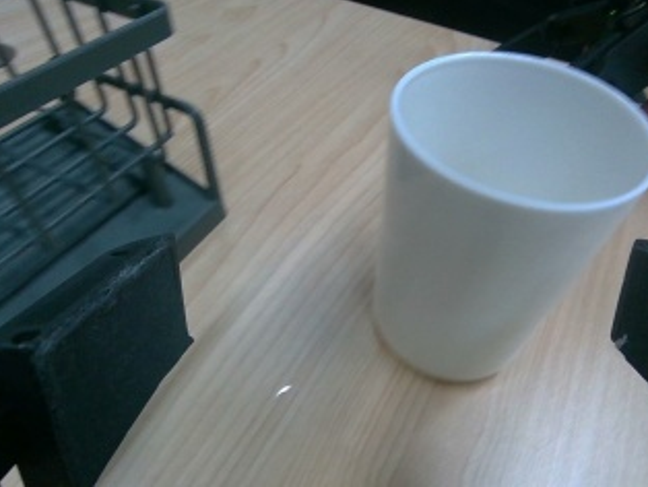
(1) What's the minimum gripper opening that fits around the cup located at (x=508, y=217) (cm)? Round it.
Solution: approx. 7 cm
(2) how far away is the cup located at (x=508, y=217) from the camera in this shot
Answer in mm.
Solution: approx. 106 mm
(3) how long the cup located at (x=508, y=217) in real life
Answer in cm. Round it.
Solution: approx. 11 cm
